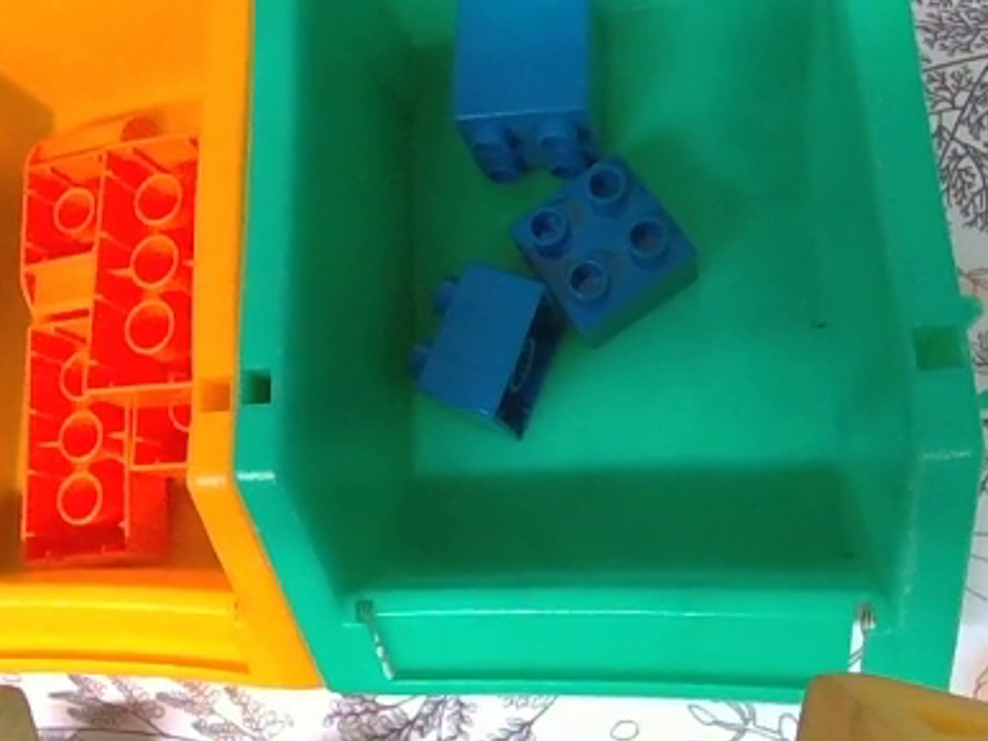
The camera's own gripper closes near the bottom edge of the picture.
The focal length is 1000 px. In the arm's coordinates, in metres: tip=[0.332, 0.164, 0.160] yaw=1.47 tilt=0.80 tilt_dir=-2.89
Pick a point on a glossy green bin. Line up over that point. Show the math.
Glossy green bin: at (736, 481)
Where the gripper would land: (606, 683)
Error right in the image ≈ 0.028 m
Error up in the image ≈ 0.042 m
Image right, in the arm's axes = (cos(yaw), sin(yaw)) = (cos(1.47), sin(1.47)) = (0.101, 0.995)
Image up, in the arm's axes = (-sin(yaw), cos(yaw)) = (-0.995, 0.101)
Move = error right × image right + error up × image up = 0.028 × (0.101, 0.995) + 0.042 × (-0.995, 0.101) = (-0.039, 0.032) m
Target = tip + move = (0.332, 0.164) + (-0.039, 0.032) = (0.293, 0.196) m
Distance to move = √((-0.039)² + 0.032²) = 0.050 m
Lined up before the move (within 0.02 m)? 0.050 ≥ 0.02, so no
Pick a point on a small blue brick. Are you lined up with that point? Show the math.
Small blue brick: at (486, 361)
Where the gripper would land: (606, 683)
Error right in the image ≈ -0.020 m
Error up in the image ≈ 0.066 m
Image right, in the arm's axes = (cos(yaw), sin(yaw)) = (cos(1.47), sin(1.47)) = (0.101, 0.995)
Image up, in the arm's axes = (-sin(yaw), cos(yaw)) = (-0.995, 0.101)
Move = error right × image right + error up × image up = -0.020 × (0.101, 0.995) + 0.066 × (-0.995, 0.101) = (-0.068, -0.013) m
Target = tip + move = (0.332, 0.164) + (-0.068, -0.013) = (0.264, 0.151) m
Distance to move = √((-0.068)² + (-0.013)²) = 0.069 m
Lined up (within 0.02 m)? 0.069 ≥ 0.02, so no
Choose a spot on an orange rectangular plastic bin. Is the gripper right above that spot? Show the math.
Orange rectangular plastic bin: at (88, 14)
Where the gripper would land: (606, 683)
Error right in the image ≈ -0.117 m
Error up in the image ≈ 0.167 m
Image right, in the arm's axes = (cos(yaw), sin(yaw)) = (cos(1.47), sin(1.47)) = (0.101, 0.995)
Image up, in the arm's axes = (-sin(yaw), cos(yaw)) = (-0.995, 0.101)
Move = error right × image right + error up × image up = -0.117 × (0.101, 0.995) + 0.167 × (-0.995, 0.101) = (-0.178, -0.100) m
Target = tip + move = (0.332, 0.164) + (-0.178, -0.100) = (0.154, 0.064) m
Distance to move = √((-0.178)² + (-0.100)²) = 0.204 m
Lined up (within 0.02 m)? 0.204 ≥ 0.02, so no
